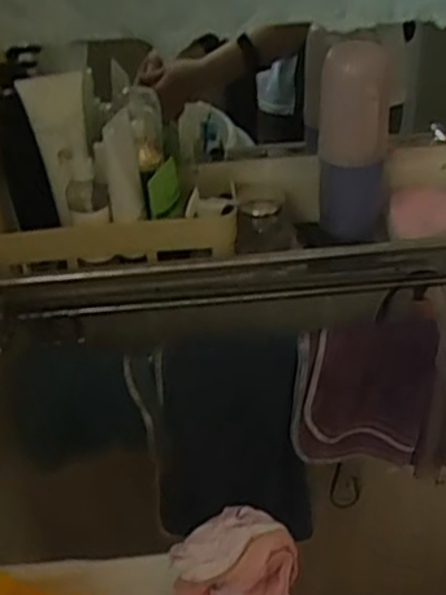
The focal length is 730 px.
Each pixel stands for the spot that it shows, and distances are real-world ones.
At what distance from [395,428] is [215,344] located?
9.39 inches

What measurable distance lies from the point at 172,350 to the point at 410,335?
27.9cm

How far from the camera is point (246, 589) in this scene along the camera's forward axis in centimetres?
63.5

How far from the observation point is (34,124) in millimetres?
713

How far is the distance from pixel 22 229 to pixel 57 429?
254 millimetres

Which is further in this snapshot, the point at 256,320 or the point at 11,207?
the point at 256,320

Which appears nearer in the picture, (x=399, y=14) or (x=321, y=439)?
(x=399, y=14)

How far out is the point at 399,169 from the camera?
2.602ft

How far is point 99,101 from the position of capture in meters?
0.806

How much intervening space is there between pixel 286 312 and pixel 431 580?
0.679 m

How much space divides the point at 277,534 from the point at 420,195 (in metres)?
0.407

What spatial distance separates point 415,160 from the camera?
79.4cm

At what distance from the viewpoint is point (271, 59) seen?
132.1 centimetres

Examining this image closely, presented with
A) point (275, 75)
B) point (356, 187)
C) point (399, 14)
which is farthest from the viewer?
point (275, 75)

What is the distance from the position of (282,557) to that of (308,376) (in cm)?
23.8

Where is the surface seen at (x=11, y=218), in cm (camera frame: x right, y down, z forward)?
(-20.6, -7.5, 74.3)

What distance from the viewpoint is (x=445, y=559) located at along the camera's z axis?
3.992 ft

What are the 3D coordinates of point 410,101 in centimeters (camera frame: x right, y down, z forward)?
(22.2, -23.1, 87.9)

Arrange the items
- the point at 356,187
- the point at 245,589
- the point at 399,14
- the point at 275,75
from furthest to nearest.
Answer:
1. the point at 275,75
2. the point at 356,187
3. the point at 399,14
4. the point at 245,589

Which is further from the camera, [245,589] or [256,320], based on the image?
[256,320]

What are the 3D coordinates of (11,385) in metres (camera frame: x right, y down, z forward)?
(-0.240, 0.101, 0.845)

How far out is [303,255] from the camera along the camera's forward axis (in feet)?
2.406

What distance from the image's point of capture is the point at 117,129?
70.2cm
